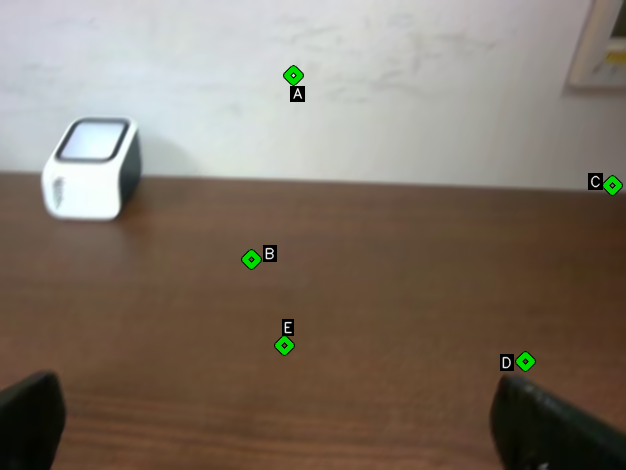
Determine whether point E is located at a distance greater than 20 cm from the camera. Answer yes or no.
Yes.
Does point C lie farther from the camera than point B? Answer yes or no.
Yes.
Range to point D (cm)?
35.0 cm.
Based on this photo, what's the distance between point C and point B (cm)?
54.5 cm.
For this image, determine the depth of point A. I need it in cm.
57.3 cm.
